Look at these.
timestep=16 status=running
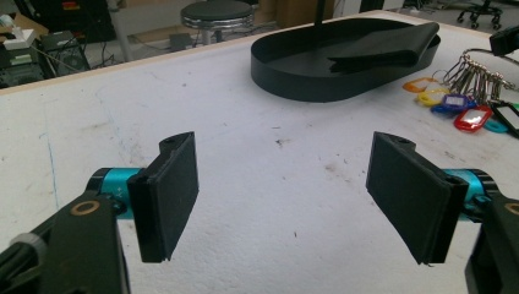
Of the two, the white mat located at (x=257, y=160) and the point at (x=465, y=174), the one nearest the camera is the point at (x=465, y=174).
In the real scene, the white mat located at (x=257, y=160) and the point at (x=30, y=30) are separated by 1689mm, point to point.
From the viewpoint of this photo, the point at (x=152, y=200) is 69mm away.
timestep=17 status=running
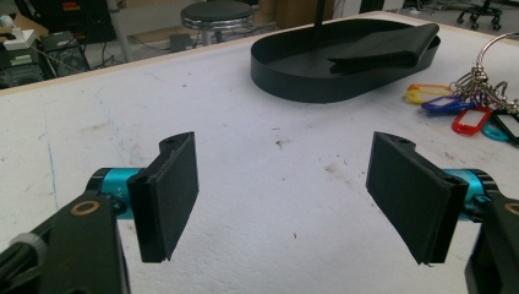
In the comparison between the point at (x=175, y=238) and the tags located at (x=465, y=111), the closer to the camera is the point at (x=175, y=238).
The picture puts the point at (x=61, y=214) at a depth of 63mm.
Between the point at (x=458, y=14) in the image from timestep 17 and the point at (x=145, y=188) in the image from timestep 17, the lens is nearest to the point at (x=145, y=188) in the image from timestep 17.
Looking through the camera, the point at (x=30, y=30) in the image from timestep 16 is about 1319mm away.
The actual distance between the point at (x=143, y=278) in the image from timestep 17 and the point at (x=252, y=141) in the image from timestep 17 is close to 134mm.
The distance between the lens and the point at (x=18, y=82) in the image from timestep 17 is 1122mm.
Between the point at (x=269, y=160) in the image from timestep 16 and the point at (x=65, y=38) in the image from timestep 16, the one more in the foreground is the point at (x=269, y=160) in the image from timestep 16.
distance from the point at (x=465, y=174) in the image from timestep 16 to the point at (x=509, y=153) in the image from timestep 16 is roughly 210mm
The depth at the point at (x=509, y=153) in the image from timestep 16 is 225mm.
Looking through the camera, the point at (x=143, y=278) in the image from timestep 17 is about 144mm away.
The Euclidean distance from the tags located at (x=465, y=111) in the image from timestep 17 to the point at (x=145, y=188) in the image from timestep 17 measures 313mm.
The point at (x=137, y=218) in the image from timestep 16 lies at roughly 70mm from the camera.
